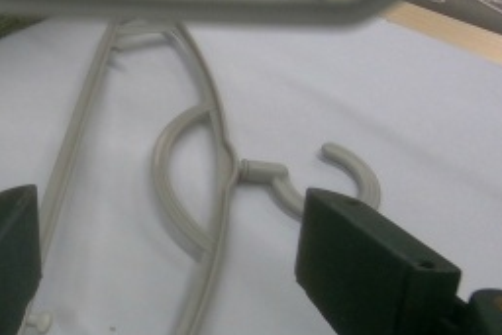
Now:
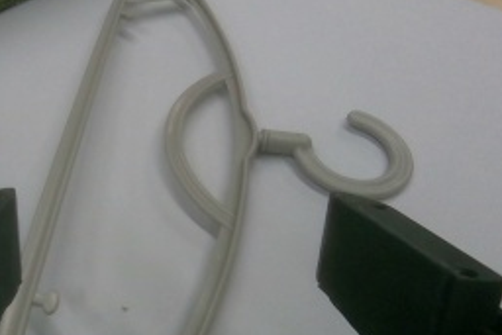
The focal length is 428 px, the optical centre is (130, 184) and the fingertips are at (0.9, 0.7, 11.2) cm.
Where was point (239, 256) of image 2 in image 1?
[219, 279]
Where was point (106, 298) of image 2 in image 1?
[96, 319]
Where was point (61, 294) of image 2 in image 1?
[54, 315]
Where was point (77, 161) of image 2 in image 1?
[69, 187]
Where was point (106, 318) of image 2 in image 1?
out of view
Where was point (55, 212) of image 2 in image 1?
[48, 236]
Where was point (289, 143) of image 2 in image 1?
[267, 173]
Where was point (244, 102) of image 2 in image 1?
[226, 133]
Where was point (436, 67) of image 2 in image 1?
[403, 102]
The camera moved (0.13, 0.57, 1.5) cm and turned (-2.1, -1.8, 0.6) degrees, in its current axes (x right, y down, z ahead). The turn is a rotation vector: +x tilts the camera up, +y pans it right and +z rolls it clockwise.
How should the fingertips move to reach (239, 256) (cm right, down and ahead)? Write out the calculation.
In image 1: (219, 279)
Lens distortion: small
Without the rotation = (219, 279) rotated by (2.1, 1.8, -0.6) degrees = (233, 262)
Parallax in x = 233 - 239 = -6 px, too small to triangulate
Estimated depth ≈ 20.2 cm
Right of the camera = (x - centre x) × depth / focal length = (239 - 130) × 20.2 / 428 = 5.1 cm
Down from the camera = (y - centre y) × depth / focal length = (256 - 184) × 20.2 / 428 = 3.4 cm
Offset = (right, down, depth) - fingertips = (5.1, 3.4, 20.2) - (0.9, 0.7, 11.2) = (4.2, 2.7, 9.0) cm
Between the fingers? no
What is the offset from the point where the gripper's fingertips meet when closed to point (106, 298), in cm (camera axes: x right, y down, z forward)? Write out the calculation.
In image 1: (96, 319)
Lens distortion: small
Without the rotation = (96, 319) rotated by (2.1, 1.8, -0.6) degrees = (111, 302)
Parallax in x = 111 - 106 = 5 px, too small to triangulate
Estimated depth ≈ 19.2 cm
Right of the camera = (x - centre x) × depth / focal length = (106 - 130) × 19.2 / 428 = -1.1 cm
Down from the camera = (y - centre y) × depth / focal length = (298 - 184) × 19.2 / 428 = 5.1 cm
Offset = (right, down, depth) - fingertips = (-1.1, 5.1, 19.2) - (0.9, 0.7, 11.2) = (-2.0, 4.4, 8.0) cm
Between the fingers? no
